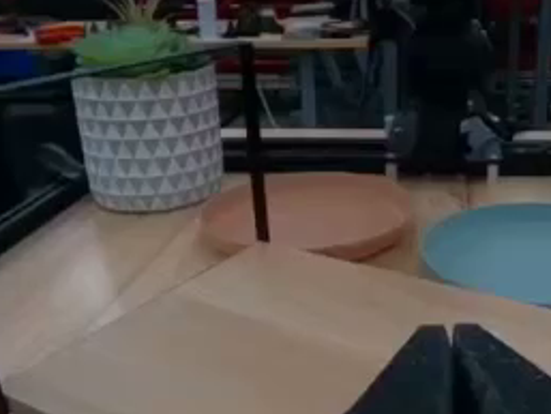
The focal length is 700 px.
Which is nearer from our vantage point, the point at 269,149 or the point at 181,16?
the point at 269,149

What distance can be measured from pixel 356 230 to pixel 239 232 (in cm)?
10.4

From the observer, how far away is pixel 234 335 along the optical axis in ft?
1.231

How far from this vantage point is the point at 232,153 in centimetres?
84.6

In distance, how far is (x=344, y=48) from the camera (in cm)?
294.8

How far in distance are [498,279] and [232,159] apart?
40.3 centimetres

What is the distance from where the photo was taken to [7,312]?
1.782 ft

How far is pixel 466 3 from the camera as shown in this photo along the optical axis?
0.558 m

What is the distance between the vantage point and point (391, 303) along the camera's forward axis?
39.5 cm

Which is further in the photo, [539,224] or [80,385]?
[539,224]

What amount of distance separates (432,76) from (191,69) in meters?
0.237

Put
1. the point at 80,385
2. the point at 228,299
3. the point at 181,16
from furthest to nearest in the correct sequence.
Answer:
1. the point at 181,16
2. the point at 228,299
3. the point at 80,385

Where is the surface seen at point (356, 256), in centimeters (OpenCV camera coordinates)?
(6.8, 4.1, 57.2)

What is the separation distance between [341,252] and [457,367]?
0.480 m

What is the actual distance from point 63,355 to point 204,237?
284 mm

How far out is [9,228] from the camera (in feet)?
2.212

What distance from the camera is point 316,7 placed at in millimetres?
3505

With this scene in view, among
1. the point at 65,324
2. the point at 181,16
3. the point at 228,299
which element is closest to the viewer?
the point at 228,299

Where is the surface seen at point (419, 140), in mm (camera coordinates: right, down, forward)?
(155, -72, 738)

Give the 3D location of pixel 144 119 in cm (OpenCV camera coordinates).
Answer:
(-11.9, -8.2, 68.8)

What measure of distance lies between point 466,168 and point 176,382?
1.643 feet

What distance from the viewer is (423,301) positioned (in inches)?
15.50

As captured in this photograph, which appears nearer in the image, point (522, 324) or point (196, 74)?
point (522, 324)
